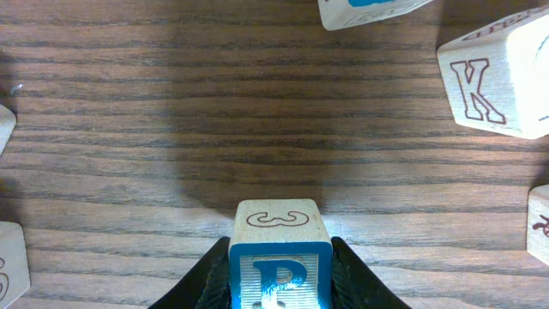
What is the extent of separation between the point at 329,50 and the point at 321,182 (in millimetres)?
48

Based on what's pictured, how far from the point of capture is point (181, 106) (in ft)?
0.320

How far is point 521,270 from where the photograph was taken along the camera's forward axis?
120 millimetres

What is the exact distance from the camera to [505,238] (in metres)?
0.115

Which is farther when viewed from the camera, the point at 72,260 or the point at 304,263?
the point at 72,260

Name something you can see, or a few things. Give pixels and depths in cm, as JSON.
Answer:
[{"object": "table", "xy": [172, 103], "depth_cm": 9.7}]

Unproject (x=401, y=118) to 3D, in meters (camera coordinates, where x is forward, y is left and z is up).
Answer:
(0.101, -0.045, 0.013)

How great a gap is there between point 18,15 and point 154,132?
0.055 metres

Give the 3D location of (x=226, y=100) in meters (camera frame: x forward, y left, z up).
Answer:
(0.098, 0.017, 0.019)

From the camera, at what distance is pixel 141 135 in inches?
3.92

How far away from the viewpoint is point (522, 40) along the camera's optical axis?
0.067 metres

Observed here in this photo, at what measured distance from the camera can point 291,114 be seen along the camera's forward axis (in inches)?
3.92

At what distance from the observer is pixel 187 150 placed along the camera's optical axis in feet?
0.333

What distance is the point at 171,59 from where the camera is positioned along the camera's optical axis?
9.4 cm

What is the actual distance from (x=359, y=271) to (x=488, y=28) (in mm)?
82

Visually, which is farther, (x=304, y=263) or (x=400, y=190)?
(x=400, y=190)

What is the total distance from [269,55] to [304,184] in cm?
4.9
